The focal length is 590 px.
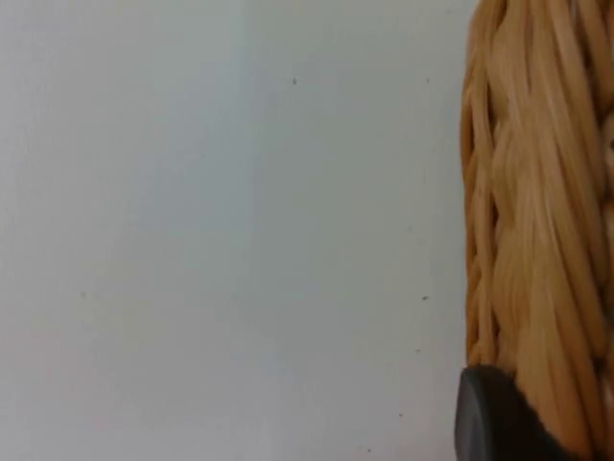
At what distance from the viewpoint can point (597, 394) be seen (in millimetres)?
95

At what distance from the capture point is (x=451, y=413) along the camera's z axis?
0.165m

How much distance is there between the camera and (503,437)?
3.52 inches

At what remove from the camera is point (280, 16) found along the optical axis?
5.80 inches

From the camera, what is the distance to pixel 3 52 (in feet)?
0.440

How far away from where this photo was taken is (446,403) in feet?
0.540

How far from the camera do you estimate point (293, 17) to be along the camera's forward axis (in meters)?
0.148
